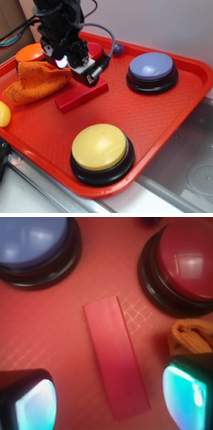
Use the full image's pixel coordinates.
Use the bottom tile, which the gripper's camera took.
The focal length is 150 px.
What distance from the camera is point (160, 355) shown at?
12.5 centimetres

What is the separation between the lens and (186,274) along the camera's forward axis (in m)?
0.102

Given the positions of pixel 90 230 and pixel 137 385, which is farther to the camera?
pixel 90 230

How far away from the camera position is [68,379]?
120 millimetres

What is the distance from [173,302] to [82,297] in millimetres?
78

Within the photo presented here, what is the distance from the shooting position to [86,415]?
11.7 centimetres

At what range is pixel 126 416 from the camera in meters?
0.105

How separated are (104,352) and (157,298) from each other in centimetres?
6.2

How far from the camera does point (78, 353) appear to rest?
0.124m

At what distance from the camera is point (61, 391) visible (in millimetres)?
119

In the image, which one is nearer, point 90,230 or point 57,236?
point 57,236

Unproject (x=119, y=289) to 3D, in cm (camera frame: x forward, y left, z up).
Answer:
(13.4, -1.1, 3.1)

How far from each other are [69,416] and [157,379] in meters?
0.080

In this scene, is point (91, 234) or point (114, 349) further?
point (91, 234)

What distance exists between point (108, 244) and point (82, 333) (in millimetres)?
90

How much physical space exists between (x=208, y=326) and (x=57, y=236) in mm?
122

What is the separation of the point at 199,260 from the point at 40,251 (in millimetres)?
117

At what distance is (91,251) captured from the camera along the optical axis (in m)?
0.139

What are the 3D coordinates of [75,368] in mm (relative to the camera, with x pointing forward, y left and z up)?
(122, 26, -37)

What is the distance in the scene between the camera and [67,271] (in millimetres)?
129

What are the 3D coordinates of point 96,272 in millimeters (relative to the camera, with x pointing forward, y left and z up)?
(136, 10, 47)
